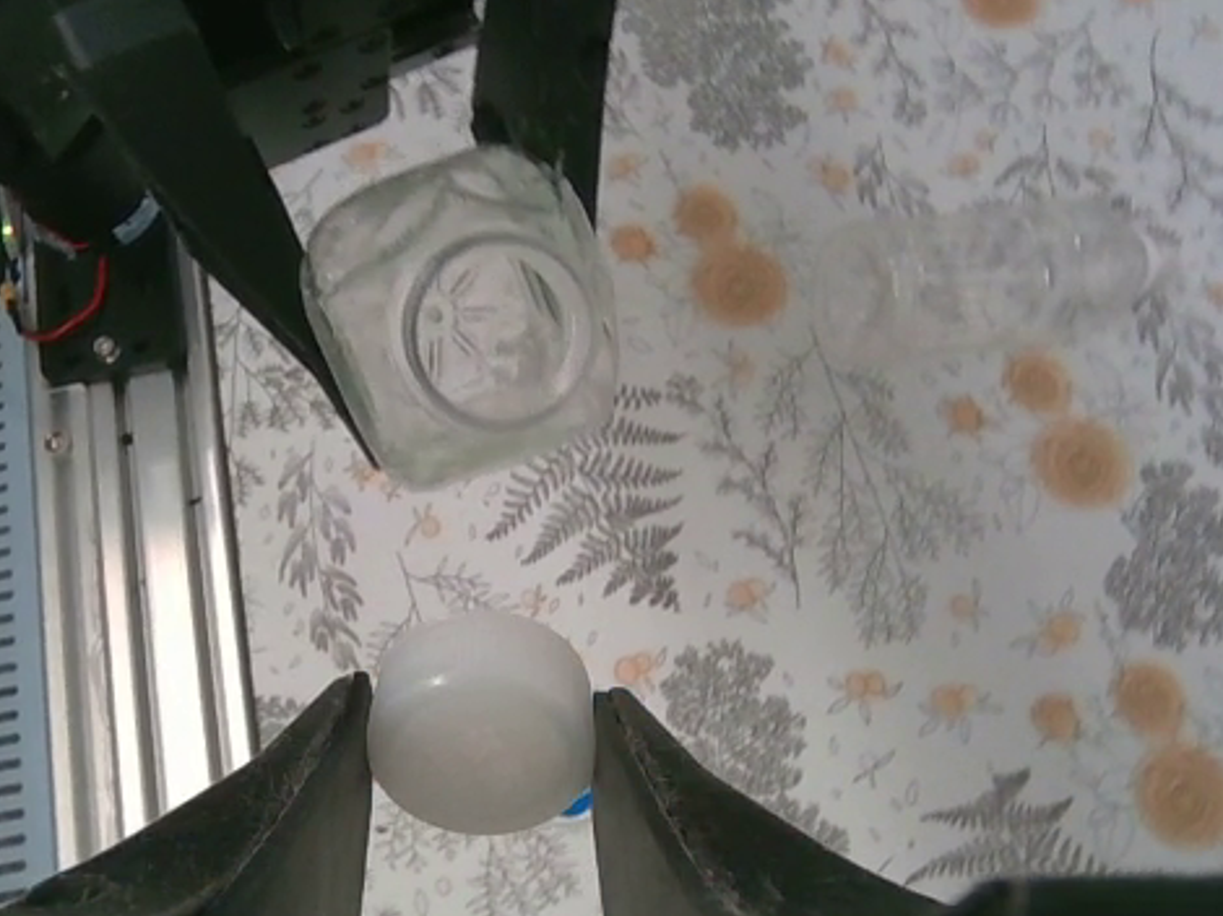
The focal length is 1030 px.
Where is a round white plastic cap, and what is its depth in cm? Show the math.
Location: (477, 724)
Edges: (481, 610), (481, 834)
Apparent span = 834 - 610 = 224 px
Actual span ≈ 3.2 cm
Distance from the camera = focal length * actual span / apparent span = 1030 * 3.2 / 224 = 14.7 cm
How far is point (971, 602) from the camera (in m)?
0.44
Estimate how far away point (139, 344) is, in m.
0.49
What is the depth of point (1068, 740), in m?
0.42
